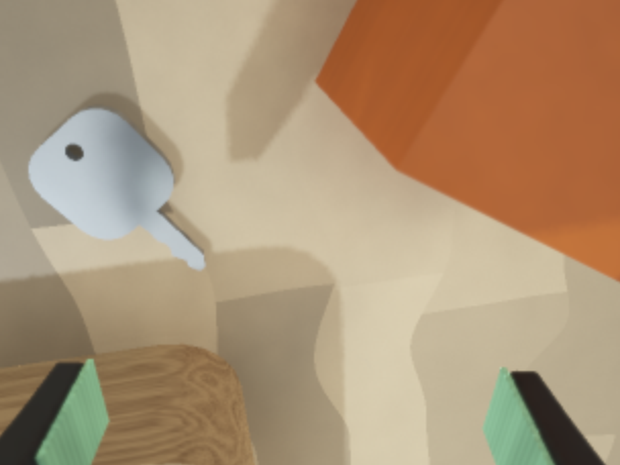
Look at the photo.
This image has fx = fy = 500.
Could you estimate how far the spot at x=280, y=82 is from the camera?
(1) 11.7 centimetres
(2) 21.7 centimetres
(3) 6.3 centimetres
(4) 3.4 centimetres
1
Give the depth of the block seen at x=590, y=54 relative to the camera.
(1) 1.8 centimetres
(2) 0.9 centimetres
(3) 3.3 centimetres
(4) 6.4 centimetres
4
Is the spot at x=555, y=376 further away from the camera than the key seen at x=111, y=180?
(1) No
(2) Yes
2
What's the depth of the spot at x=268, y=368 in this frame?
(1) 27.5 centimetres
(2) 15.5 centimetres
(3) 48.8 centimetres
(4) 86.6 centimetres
2
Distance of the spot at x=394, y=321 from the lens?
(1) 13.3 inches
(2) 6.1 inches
2
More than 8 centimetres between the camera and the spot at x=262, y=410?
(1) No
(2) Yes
2
